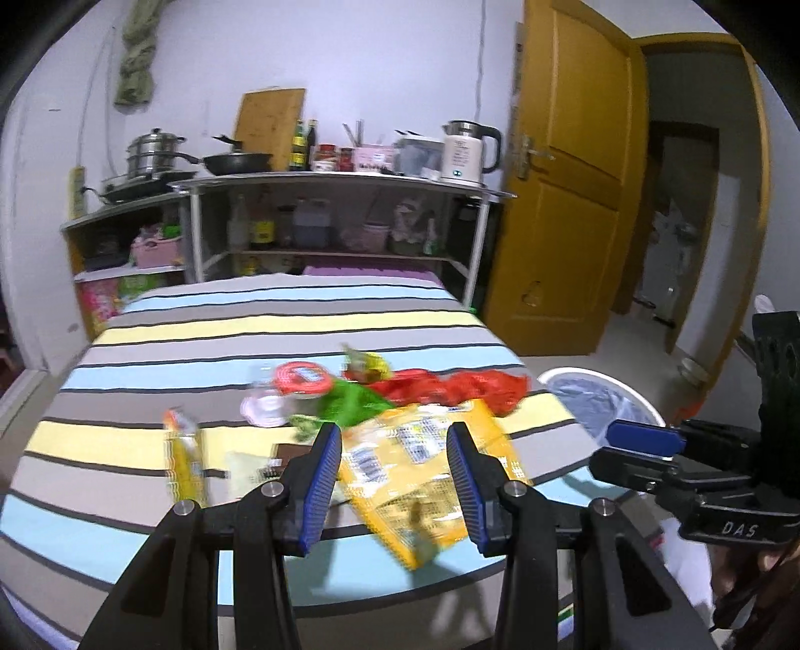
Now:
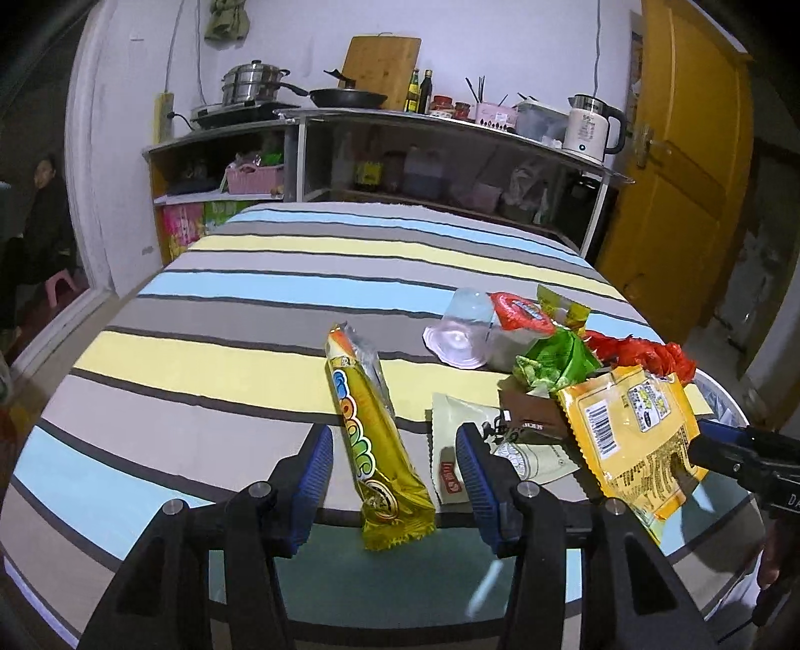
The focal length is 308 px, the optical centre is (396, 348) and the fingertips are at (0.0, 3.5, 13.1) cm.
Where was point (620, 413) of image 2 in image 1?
[387, 450]
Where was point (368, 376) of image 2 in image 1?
[186, 443]
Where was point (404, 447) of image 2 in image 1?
[205, 489]
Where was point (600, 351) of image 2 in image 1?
[402, 391]
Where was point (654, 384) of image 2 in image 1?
[438, 417]
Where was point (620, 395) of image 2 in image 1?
[387, 434]
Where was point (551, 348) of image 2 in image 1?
[338, 401]
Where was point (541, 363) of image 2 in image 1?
[319, 416]
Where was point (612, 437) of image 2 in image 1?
[379, 471]
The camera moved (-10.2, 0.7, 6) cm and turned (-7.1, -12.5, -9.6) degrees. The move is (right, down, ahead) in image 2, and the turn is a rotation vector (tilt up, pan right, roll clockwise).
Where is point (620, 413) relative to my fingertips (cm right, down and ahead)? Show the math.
Same point in image 1: (387, 450)
Lens distortion: too large to triangulate
Depth ≈ 14.1 cm
Right of the camera ≈ 12.9 cm
Down from the camera ≈ 3.7 cm
From the fingertips = (right, down, depth) - fingertips = (12.9, 3.7, 14.1) - (0.0, 3.5, 13.1) = (12.9, 0.2, 1.0) cm
Is that point where the fingertips would close? no
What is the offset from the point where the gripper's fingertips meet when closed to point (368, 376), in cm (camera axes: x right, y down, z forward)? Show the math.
Same point in image 1: (186, 443)
Lens distortion: too large to triangulate
Depth ≈ 14.3 cm
Right of the camera = (x - centre x) * depth / focal length = (368 - 396) * 14.3 / 308 = -1.3 cm
Down from the camera = (y - centre y) * depth / focal length = (376 - 348) * 14.3 / 308 = 1.3 cm
From the fingertips = (right, down, depth) - fingertips = (-1.3, 1.3, 14.3) - (0.0, 3.5, 13.1) = (-1.3, -2.2, 1.2) cm
Is that point where the fingertips would close? no
